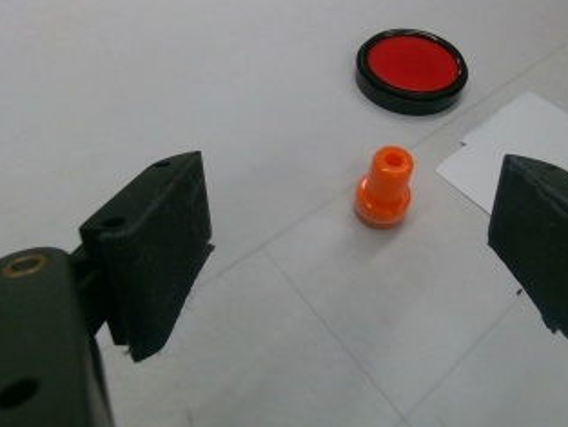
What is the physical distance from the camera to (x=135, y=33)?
27.5 centimetres

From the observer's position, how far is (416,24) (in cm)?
27.8

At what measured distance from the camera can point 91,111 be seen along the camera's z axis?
0.234 metres

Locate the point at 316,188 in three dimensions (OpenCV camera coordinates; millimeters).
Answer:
(17, -13, 201)

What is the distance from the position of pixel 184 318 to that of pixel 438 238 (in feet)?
0.392

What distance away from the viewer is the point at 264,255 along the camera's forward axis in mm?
180

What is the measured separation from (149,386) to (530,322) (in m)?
0.156

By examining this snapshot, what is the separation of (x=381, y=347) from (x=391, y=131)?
0.400ft

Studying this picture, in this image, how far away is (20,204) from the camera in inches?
7.85

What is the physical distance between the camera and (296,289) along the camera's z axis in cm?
17.1

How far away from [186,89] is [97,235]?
18.6cm

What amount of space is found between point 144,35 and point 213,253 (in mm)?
176

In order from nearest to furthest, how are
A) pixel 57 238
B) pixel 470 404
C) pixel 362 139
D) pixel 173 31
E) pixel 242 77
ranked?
1. pixel 470 404
2. pixel 57 238
3. pixel 362 139
4. pixel 242 77
5. pixel 173 31

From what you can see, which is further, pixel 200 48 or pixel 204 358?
pixel 200 48

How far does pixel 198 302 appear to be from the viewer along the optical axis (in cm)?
16.9

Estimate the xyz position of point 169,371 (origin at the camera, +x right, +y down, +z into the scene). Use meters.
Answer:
(-0.043, 0.060, 0.154)

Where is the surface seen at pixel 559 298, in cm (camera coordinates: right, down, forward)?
(5.9, 1.8, 7.7)

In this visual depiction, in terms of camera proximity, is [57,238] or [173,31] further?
[173,31]

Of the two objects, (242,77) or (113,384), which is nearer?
(113,384)

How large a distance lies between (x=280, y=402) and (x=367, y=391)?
0.033m

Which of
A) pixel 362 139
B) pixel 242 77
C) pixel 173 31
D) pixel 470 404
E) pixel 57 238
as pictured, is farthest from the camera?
pixel 173 31

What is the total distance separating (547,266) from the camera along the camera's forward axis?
81mm

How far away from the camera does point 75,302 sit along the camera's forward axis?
64mm
